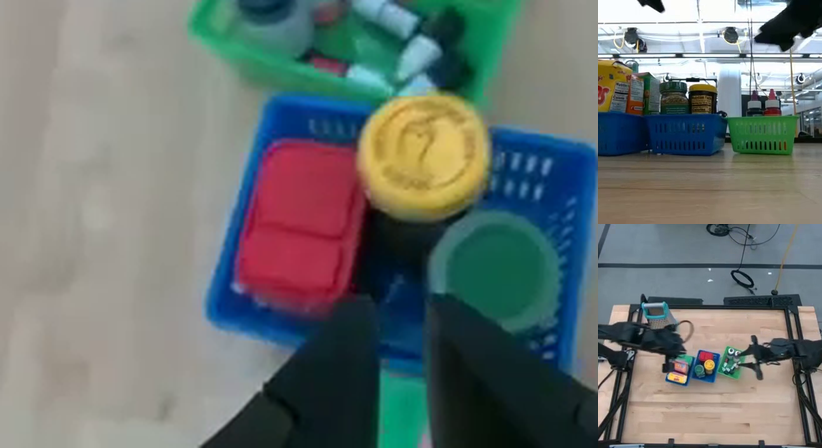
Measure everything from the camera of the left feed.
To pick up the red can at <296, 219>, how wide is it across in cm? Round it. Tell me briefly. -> A gripper closing on the red can at <296, 219> needs an opening of about 5 centimetres.
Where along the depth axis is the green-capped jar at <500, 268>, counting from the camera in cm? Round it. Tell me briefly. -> The estimated depth of the green-capped jar at <500, 268> from the camera is 26 centimetres.
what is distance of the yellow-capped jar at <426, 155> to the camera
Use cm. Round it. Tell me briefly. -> From the lens, the yellow-capped jar at <426, 155> is about 28 centimetres away.
